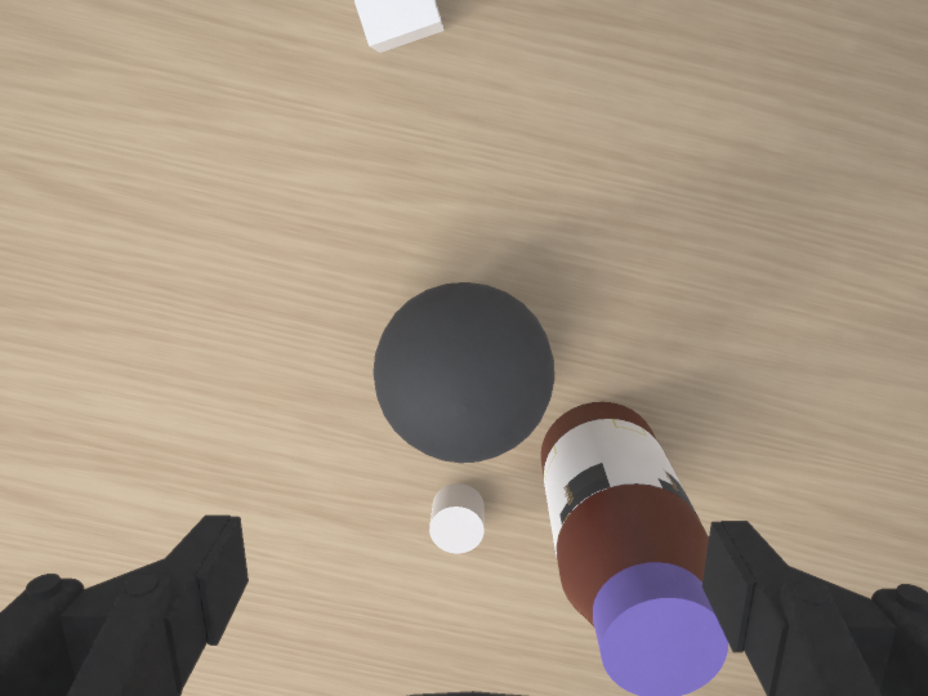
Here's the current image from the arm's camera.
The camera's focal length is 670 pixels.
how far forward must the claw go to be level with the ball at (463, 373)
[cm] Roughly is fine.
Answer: 6 centimeters
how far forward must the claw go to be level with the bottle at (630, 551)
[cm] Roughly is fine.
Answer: 4 centimeters
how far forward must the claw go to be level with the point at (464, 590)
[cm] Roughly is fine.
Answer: 12 centimeters
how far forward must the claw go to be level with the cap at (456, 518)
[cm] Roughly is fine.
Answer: 10 centimeters
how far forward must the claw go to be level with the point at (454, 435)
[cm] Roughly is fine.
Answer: 6 centimeters
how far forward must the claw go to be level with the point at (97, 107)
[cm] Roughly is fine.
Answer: 12 centimeters
